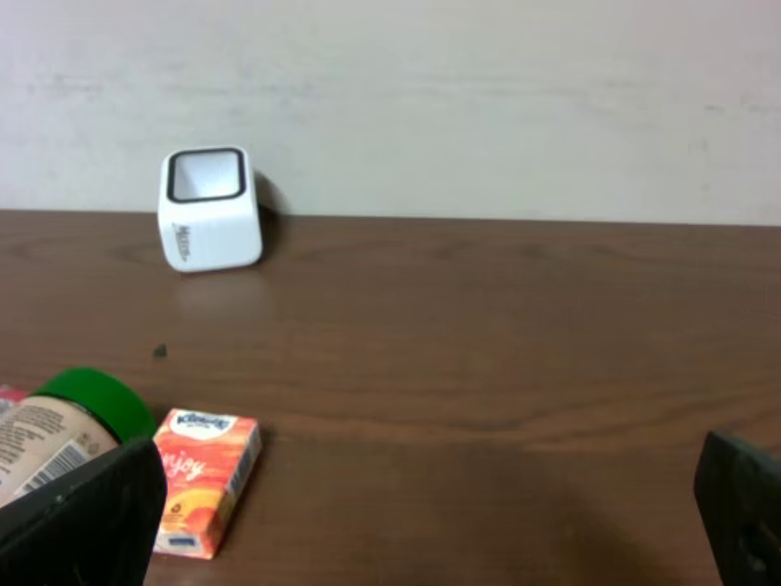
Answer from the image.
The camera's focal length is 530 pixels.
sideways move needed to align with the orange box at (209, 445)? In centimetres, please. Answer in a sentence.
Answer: That's 11.5 cm to the left.
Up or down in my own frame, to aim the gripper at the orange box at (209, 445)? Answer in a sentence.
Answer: Go down.
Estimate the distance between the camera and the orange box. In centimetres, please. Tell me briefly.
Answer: Looks like 27.9 cm.
